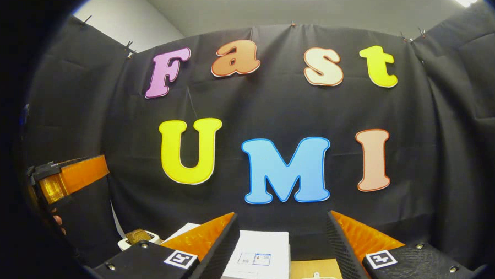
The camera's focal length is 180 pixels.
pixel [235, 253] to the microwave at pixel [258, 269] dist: 11 cm.
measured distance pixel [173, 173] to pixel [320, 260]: 80 cm.
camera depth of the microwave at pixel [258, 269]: 34 cm.
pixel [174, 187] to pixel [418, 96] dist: 128 cm.
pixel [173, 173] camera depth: 72 cm.
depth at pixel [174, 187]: 72 cm.
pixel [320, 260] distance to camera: 57 cm.
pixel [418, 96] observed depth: 54 cm.
